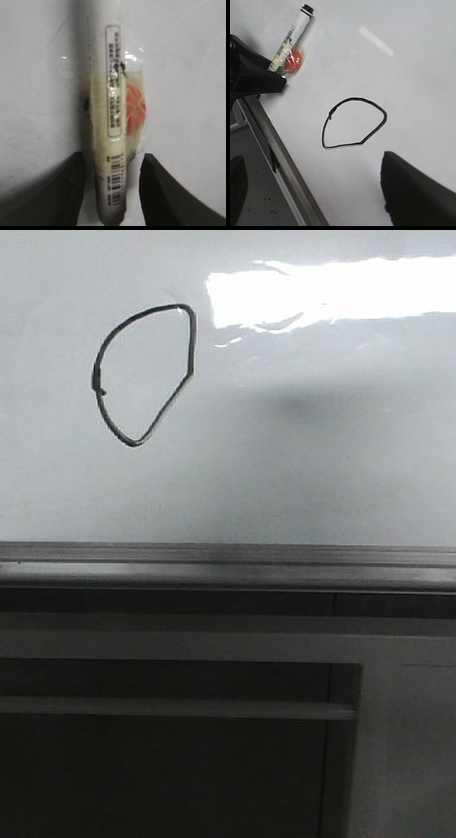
the red ball near column 294, row 58 side relative to gripper (left/right): Left
axial distance tip to the red ball near column 294, row 58: 0.198 meters
Camera frame vertical offset sign from the tool axis for the red ball near column 294, row 58: Up
